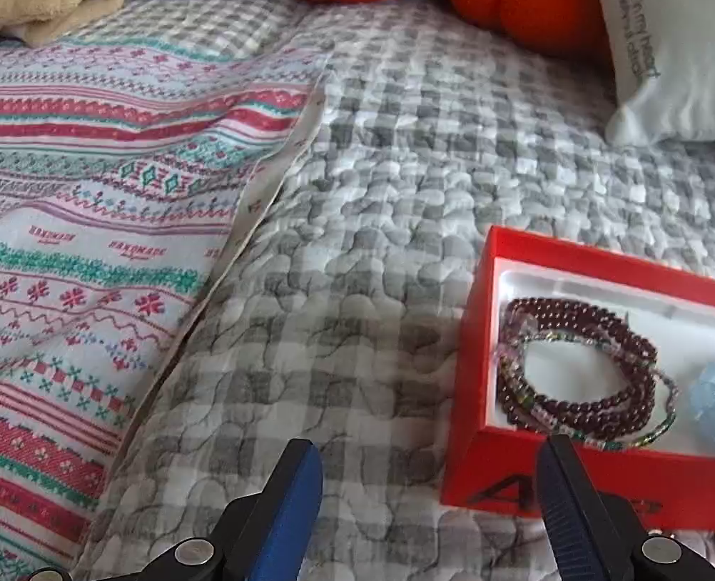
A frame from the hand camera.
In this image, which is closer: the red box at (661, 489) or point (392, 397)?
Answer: red box at (661, 489)
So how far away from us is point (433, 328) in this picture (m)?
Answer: 0.23
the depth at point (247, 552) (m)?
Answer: 0.08
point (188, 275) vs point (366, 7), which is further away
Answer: point (366, 7)
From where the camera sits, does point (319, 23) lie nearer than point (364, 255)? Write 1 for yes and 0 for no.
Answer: 0
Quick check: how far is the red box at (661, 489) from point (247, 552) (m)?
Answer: 0.14
